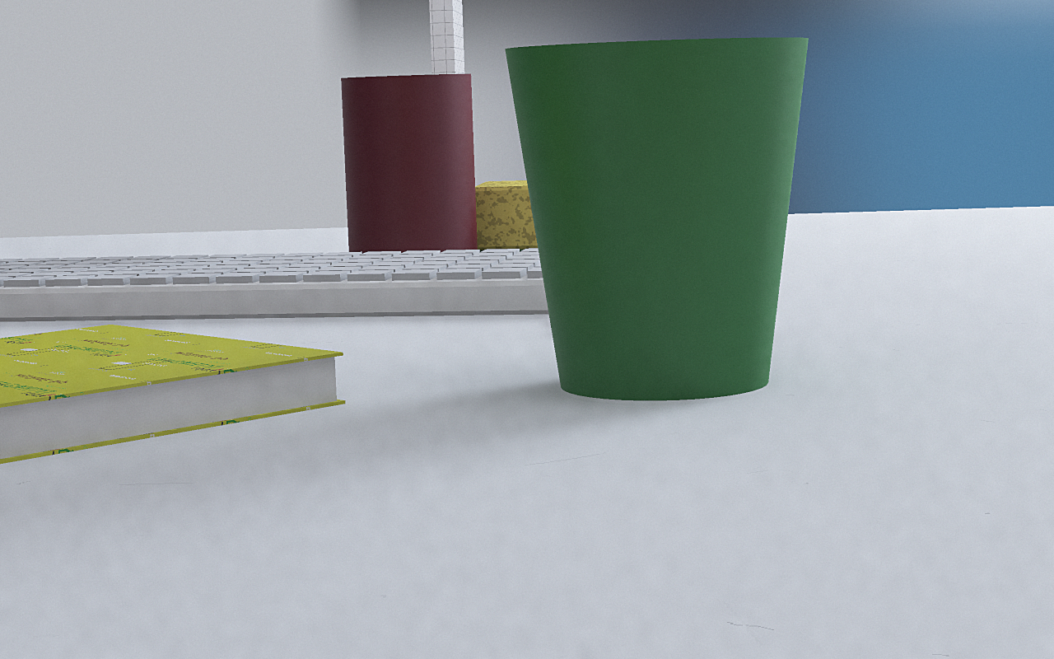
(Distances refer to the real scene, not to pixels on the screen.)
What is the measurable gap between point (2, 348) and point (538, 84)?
192mm

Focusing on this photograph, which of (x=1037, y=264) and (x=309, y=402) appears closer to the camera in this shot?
(x=309, y=402)

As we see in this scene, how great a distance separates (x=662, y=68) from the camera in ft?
1.724

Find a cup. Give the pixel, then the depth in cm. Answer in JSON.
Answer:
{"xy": [660, 207], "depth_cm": 53.5}

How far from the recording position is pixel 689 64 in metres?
0.526

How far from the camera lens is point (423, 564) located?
0.367m

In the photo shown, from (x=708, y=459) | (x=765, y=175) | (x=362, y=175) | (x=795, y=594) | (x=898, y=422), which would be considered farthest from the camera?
(x=362, y=175)

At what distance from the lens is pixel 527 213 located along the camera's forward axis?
101.7 cm

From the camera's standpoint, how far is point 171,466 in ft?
1.558

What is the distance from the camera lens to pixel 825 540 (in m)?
0.376

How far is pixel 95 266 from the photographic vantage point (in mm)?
875

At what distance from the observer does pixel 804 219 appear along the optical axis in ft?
4.120

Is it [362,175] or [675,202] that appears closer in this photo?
[675,202]

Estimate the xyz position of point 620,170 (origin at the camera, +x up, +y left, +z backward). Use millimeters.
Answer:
(45, -26, -535)

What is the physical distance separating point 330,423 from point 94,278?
0.312m

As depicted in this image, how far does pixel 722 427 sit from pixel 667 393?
48mm

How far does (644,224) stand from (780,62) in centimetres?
6.0

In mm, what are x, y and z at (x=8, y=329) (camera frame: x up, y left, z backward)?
(0, 213, -780)
